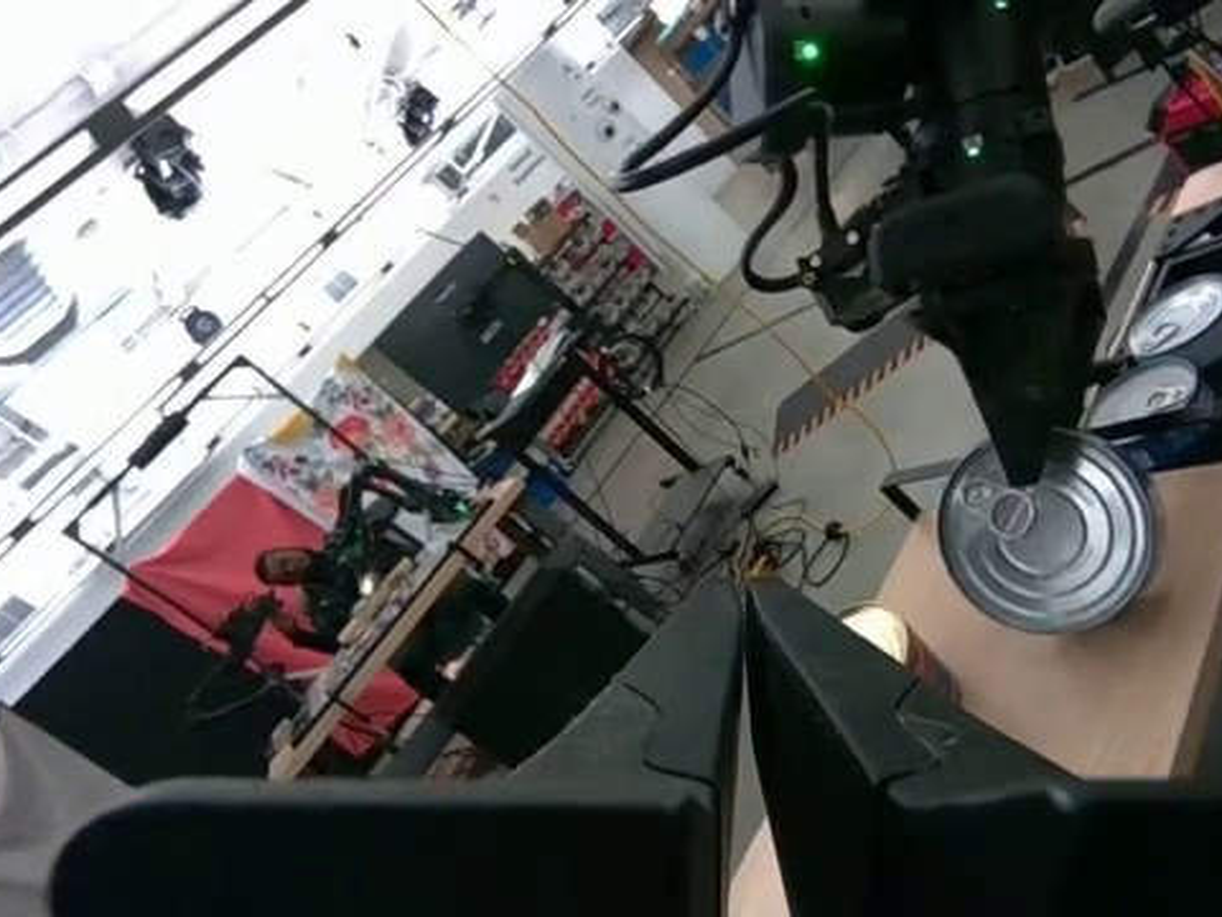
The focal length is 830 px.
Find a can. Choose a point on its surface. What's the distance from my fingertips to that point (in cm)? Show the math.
Where the fingertips would meet: pixel (743, 609), depth ≈ 11.0 cm
Can: pixel (1047, 543), depth ≈ 34.1 cm
Ahead = object depth − fingertip depth = 34.1 − 11.0 = 23.1 cm
Right of the fingertips ≈ 14.8 cm
Down from the fingertips ≈ 1.3 cm
Total distance = √(ahead² + right² + down²) = √(23.1² + 14.8² + 1.3²) = 27.5 cm
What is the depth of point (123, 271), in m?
3.721
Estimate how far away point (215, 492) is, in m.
3.825
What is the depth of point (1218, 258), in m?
0.694
